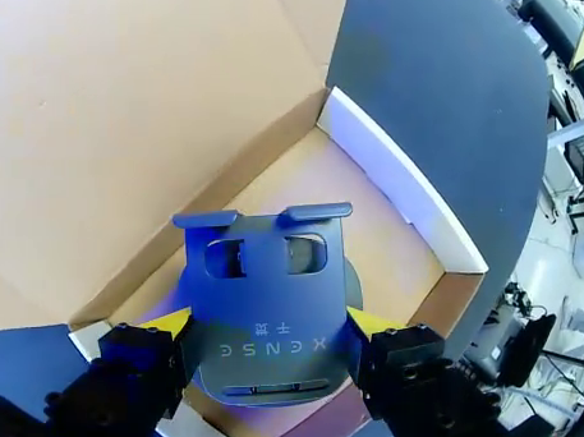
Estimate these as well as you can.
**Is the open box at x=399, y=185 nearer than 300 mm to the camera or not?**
Yes

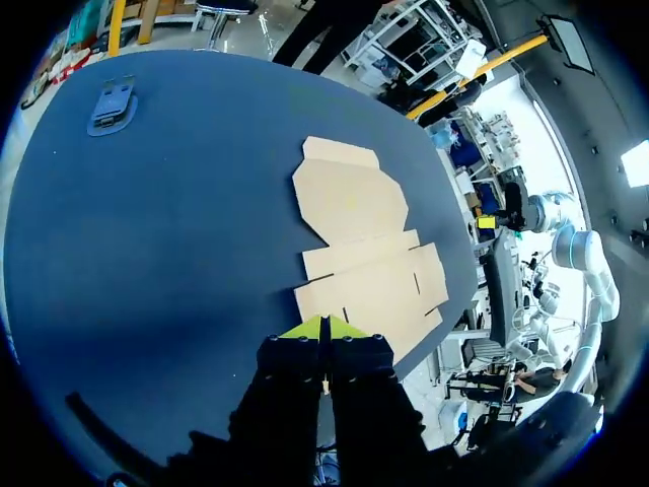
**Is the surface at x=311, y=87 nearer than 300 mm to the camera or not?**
No

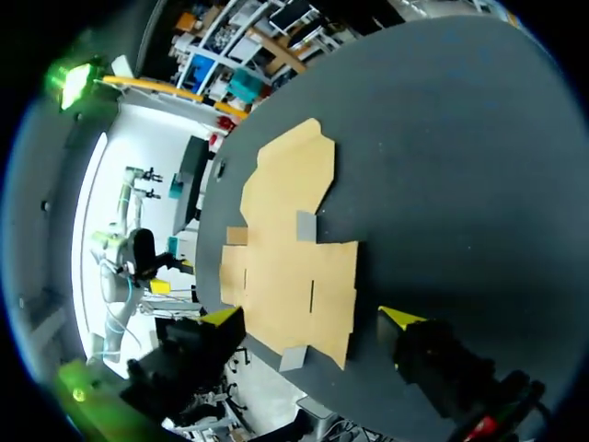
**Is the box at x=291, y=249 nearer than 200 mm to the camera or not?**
No

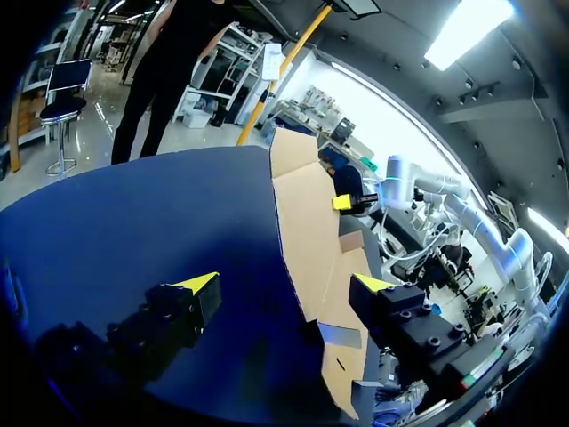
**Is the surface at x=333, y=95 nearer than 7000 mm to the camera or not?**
Yes

